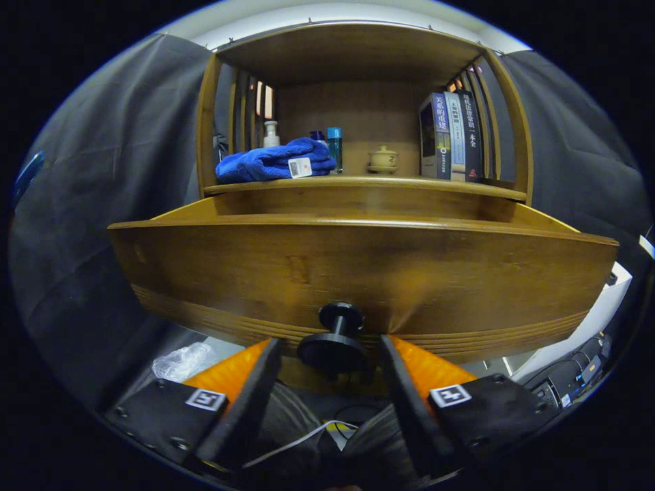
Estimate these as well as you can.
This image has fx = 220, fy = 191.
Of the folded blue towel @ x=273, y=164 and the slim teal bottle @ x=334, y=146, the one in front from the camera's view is the folded blue towel.
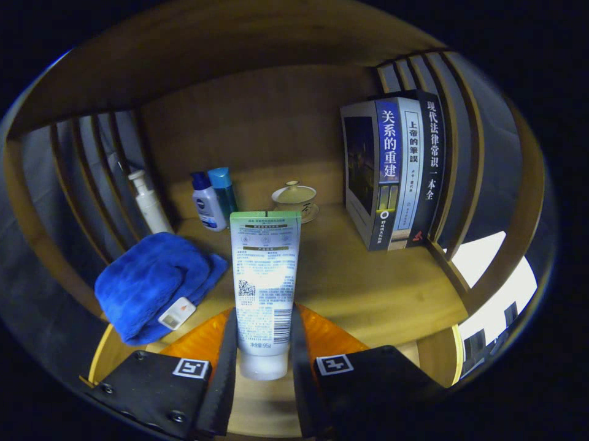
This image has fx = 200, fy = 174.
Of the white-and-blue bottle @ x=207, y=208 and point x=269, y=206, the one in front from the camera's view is the white-and-blue bottle @ x=207, y=208.
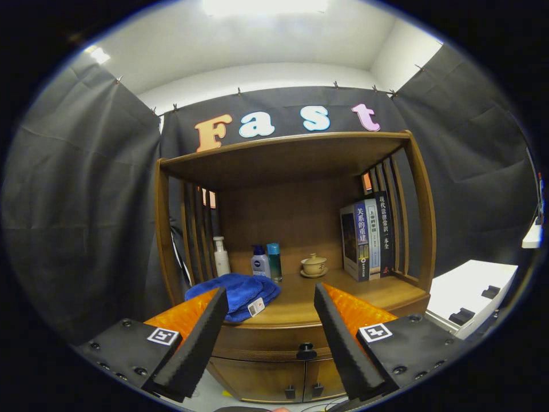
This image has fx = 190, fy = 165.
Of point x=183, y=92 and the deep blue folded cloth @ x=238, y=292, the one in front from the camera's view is the deep blue folded cloth @ x=238, y=292.
